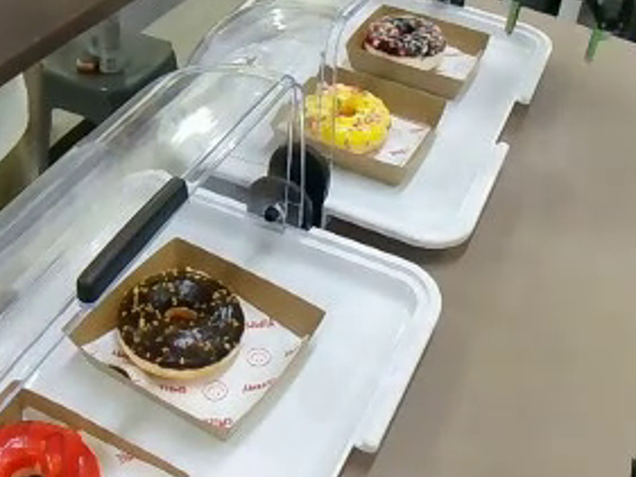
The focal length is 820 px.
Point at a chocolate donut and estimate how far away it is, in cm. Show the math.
Location: (182, 324)
Opposite edges: (118, 324), (243, 324)
Span in pixels = 243 - 118 = 125 px
True span ≈ 9.0 cm
Depth = focal length × true span / span in pixels = 820 × 9.0 / 125 = 59.0 cm
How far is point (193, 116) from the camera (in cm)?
50.8
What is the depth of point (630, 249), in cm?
74.4
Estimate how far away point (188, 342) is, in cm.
57.0
